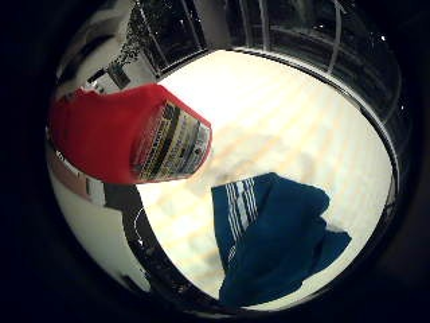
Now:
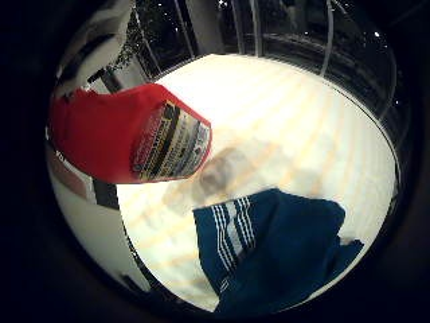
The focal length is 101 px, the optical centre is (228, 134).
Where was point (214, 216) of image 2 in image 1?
[227, 192]
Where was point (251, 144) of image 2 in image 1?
[257, 137]
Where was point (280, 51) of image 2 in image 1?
[288, 46]
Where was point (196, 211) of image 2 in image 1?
[213, 189]
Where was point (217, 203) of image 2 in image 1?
[229, 183]
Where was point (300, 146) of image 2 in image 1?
[297, 140]
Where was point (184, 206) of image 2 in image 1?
[203, 185]
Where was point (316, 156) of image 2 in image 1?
[310, 150]
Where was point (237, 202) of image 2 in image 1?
[244, 181]
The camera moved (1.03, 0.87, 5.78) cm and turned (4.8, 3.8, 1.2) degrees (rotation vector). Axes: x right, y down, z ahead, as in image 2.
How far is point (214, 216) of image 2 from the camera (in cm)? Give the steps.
Match in image 1: (227, 192)
Lens distortion: too large to triangulate
Estimated depth ≈ 14.8 cm
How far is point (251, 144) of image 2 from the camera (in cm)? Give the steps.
Match in image 1: (257, 137)
Lens distortion: small
Without the rotation = (257, 137) rotated by (-4.8, -3.8, -1.2) degrees = (250, 145)
Shift in x = 250 - 251 = -1 px, too small to triangulate
Estimated depth ≈ 22.7 cm
